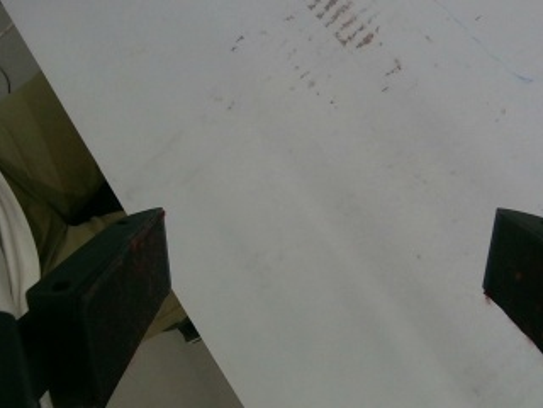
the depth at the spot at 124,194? about 13.6 inches
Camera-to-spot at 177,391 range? about 40.5 inches
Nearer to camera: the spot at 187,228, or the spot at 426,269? the spot at 426,269
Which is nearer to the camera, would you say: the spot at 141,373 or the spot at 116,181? the spot at 116,181
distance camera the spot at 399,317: about 10.8 inches
